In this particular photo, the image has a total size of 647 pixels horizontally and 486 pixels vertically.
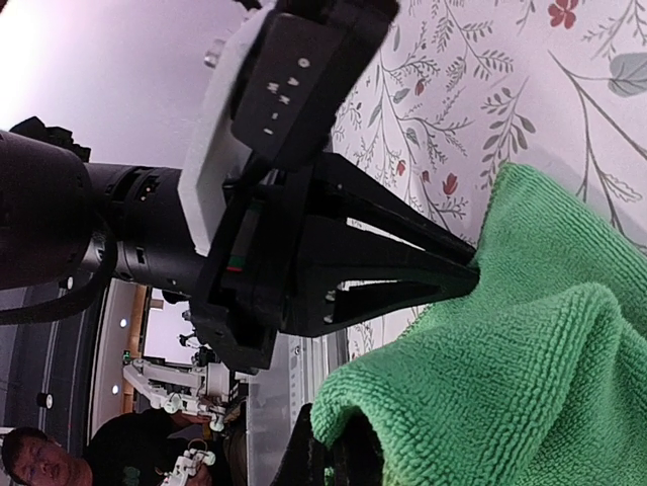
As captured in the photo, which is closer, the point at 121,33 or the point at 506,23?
the point at 506,23

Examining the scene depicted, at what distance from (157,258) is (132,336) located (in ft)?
17.60

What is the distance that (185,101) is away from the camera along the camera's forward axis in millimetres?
465

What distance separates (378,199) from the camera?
0.13 metres

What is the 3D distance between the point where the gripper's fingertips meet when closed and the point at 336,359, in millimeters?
200

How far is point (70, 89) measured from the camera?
412mm

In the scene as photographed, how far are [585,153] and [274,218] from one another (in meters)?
0.11

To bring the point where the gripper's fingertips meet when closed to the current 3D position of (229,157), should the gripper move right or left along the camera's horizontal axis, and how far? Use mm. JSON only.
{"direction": "left", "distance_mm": 30}

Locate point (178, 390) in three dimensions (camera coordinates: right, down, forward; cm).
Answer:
(-44.5, 45.3, 91.5)

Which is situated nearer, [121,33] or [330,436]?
[330,436]

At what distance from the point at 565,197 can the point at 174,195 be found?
144 mm

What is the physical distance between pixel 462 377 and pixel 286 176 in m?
0.09

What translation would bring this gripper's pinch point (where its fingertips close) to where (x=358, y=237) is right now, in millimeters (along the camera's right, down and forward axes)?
(10, -53, 26)

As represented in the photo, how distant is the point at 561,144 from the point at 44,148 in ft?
0.62

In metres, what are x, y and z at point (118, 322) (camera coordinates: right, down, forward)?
(-2.979, 1.180, 4.278)

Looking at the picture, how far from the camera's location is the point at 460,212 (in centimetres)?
16.0

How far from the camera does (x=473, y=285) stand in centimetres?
13.3

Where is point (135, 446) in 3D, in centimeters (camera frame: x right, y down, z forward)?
(-61.2, 66.3, 86.3)

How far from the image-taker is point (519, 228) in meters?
0.11

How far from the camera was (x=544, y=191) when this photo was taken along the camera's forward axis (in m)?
0.10

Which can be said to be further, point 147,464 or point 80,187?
point 147,464

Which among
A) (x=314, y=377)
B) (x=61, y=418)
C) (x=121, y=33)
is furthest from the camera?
(x=61, y=418)

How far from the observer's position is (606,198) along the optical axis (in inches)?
3.39

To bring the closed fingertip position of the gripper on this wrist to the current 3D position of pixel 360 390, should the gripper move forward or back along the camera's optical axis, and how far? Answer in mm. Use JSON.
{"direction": "back", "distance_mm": 21}

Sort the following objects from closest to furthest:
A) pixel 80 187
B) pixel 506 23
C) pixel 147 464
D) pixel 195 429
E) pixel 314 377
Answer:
pixel 80 187 → pixel 506 23 → pixel 314 377 → pixel 147 464 → pixel 195 429

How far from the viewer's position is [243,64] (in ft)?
0.21

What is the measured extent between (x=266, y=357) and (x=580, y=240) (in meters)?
0.11
